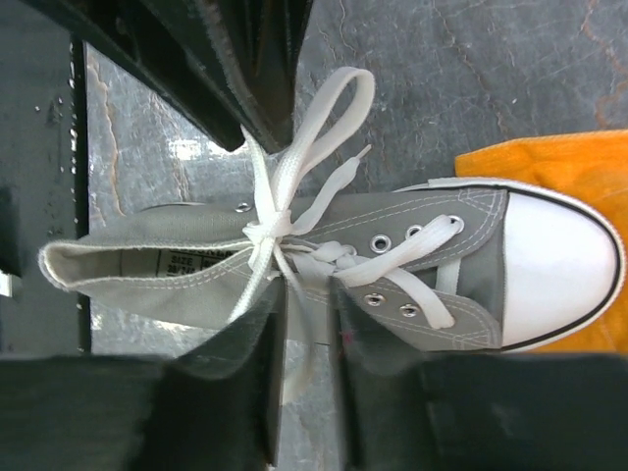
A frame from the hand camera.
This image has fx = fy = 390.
Prompt: Which side of centre would the white toe cap at (559, 254) appear on in a copy of this photo wrongly mirrored left-to-right once, right or left?
Response: Left.

Prompt: If you stood behind the lens, would the white toe cap at (559, 254) be on your right compared to the shoe?
Response: Yes.

Prompt: To put the shoe on the opposite side of the knot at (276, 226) in the camera's view, should it be moved left or right?
Response: Left.

